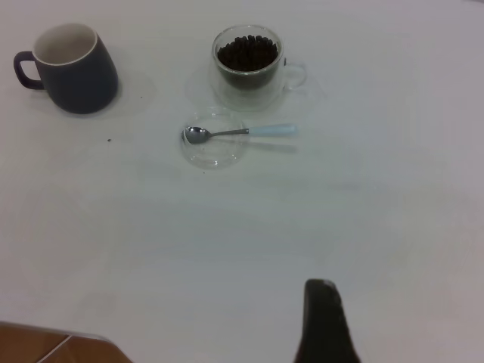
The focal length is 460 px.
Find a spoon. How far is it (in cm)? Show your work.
Pixel: (195, 135)
Opposite edges: (181, 135), (296, 132)
Span in pixels = sqrt((296 - 181)^2 + (135 - 132)^2) = 115 px
True span: about 14.5 cm
Distance from the camera = focal length * true span / span in pixels = 460 * 14.5 / 115 = 58.0 cm
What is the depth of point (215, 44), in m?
0.564
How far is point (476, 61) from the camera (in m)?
0.632
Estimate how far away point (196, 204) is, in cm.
53.5
